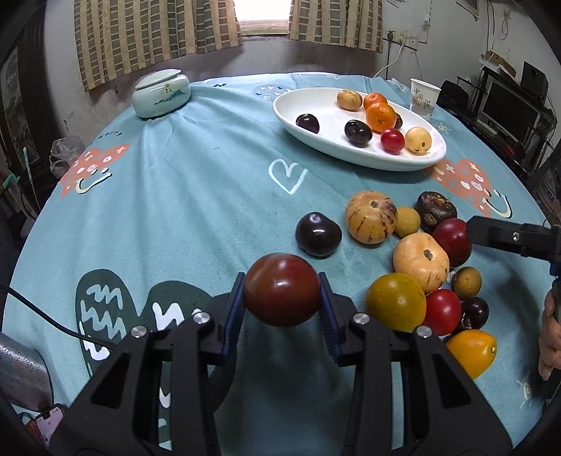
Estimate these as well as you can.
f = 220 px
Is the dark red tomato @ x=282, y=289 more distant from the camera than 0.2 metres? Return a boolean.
False

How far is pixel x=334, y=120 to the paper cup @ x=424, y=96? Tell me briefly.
I get 0.243 metres.

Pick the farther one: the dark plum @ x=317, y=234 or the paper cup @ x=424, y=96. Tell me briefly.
My answer is the paper cup.

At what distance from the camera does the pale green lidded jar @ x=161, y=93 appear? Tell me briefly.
About 0.323 metres.

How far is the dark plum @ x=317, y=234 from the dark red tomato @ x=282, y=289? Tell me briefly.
Estimated: 0.062 metres.

